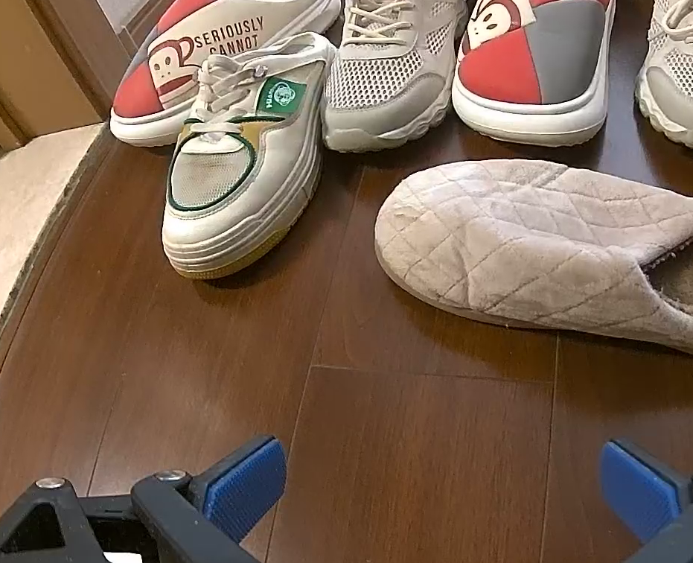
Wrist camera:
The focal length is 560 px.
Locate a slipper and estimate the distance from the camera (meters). [600, 260], 0.231m
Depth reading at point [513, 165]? 0.322m.
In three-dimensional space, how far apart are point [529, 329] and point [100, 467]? 0.296m.
